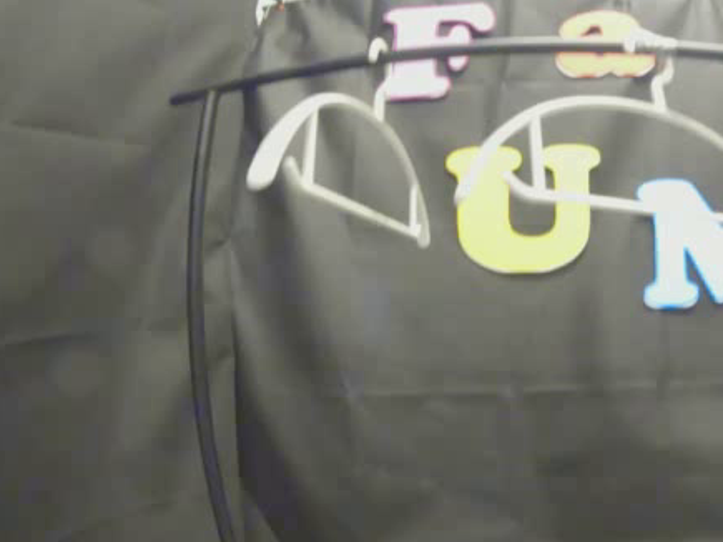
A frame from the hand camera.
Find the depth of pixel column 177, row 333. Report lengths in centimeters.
approx. 110.7 centimeters
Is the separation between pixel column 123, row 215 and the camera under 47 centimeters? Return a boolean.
false
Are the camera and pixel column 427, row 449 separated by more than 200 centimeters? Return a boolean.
false
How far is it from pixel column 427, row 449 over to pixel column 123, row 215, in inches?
approx. 32.1 inches
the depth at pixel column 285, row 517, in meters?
approx. 1.066 meters
